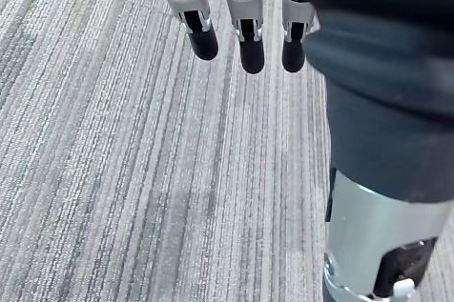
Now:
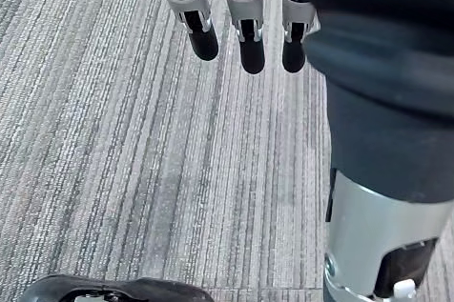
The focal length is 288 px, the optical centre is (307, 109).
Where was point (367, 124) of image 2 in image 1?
on the gripper
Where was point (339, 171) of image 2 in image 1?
on the gripper
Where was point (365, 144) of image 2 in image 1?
on the gripper
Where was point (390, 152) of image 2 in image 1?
on the gripper
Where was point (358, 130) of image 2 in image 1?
on the gripper
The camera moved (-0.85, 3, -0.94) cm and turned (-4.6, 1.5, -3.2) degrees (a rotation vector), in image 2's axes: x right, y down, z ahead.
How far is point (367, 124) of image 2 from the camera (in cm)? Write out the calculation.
Same point in image 1: it moves with the camera, so can't triangulate
Depth by eye ≈ 6.0 cm
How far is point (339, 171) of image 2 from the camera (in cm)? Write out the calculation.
Same point in image 1: it moves with the camera, so can't triangulate
Depth by eye ≈ 7.0 cm
